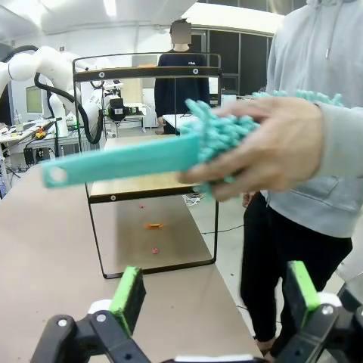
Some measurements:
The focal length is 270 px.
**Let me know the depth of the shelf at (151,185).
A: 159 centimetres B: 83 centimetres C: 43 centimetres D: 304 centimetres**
C

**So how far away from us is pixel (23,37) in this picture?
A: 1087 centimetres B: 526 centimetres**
B

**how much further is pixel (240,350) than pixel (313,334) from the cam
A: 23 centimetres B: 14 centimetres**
A

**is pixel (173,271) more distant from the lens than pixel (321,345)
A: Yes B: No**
A

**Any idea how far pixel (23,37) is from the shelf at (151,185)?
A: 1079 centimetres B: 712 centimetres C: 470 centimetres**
B

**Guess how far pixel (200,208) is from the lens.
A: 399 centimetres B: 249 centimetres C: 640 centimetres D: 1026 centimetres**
B

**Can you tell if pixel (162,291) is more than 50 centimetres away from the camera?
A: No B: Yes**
A

